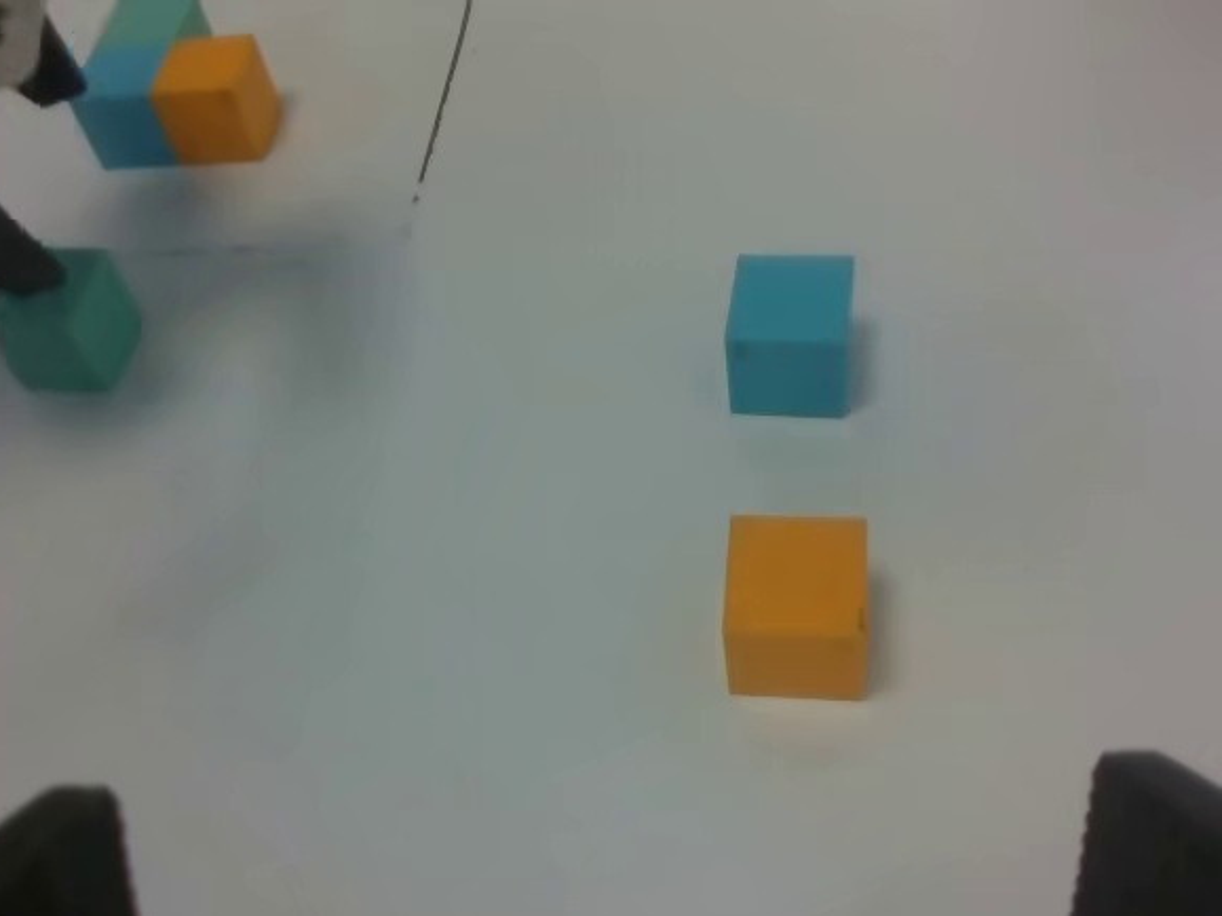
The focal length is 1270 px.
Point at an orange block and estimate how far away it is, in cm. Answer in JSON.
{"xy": [796, 585], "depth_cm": 35.6}
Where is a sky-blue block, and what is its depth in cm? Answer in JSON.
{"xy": [788, 332], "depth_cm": 40.8}
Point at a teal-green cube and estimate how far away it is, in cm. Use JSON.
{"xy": [70, 338], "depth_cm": 46.6}
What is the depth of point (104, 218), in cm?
55.0
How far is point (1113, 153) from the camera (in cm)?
48.2
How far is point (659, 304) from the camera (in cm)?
47.2
